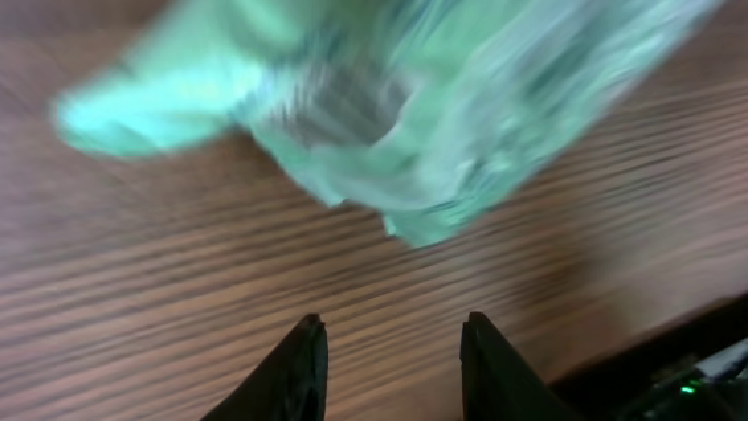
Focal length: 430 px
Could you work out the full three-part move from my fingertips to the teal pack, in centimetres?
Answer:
0.5 right, 5.4 up, 2.7 forward
